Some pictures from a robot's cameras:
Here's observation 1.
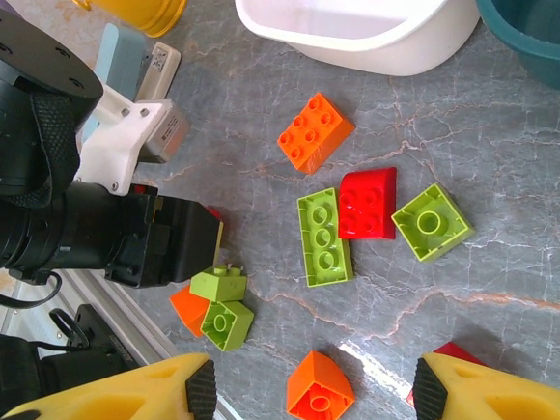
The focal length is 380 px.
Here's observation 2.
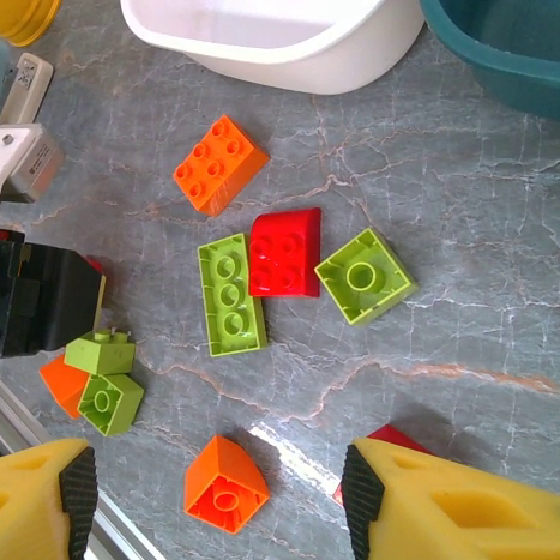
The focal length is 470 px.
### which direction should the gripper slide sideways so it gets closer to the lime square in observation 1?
right

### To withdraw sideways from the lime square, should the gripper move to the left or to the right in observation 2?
left

